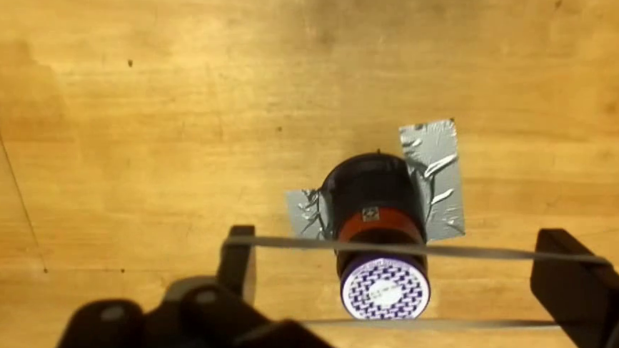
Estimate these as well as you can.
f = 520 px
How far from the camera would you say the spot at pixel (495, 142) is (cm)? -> 47.9 cm.
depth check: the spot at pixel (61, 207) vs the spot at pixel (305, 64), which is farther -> The spot at pixel (61, 207).
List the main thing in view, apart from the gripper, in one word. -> Jar
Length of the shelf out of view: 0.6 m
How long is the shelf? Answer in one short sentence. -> The shelf is 0.6 m long.
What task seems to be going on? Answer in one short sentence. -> The gripper seems to be picking up or placing a jar with a patterned lid.
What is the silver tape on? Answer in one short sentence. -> The silver tape is stuck on the wooden surface.
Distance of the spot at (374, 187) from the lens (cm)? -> 45.7 cm.
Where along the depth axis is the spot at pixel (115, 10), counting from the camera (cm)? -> 44.2 cm.
